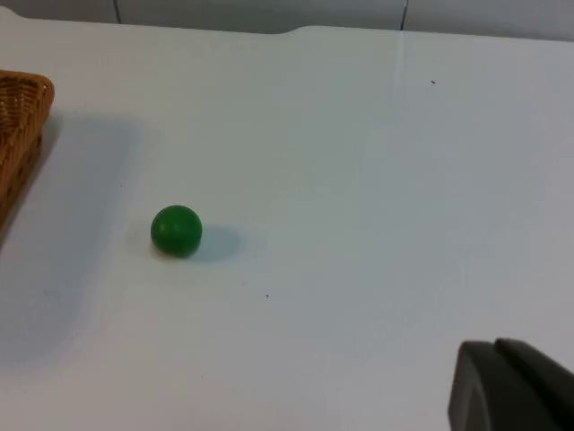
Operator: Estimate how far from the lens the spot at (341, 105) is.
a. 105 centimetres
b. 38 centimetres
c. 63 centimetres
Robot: c. 63 centimetres
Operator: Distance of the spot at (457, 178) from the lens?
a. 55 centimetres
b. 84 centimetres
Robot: a. 55 centimetres
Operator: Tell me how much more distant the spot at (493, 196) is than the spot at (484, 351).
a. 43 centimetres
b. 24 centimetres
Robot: a. 43 centimetres
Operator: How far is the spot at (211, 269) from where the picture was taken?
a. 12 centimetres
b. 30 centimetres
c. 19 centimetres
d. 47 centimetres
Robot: d. 47 centimetres
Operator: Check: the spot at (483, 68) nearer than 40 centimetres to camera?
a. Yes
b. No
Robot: b. No
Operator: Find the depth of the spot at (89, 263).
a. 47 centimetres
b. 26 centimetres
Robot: a. 47 centimetres
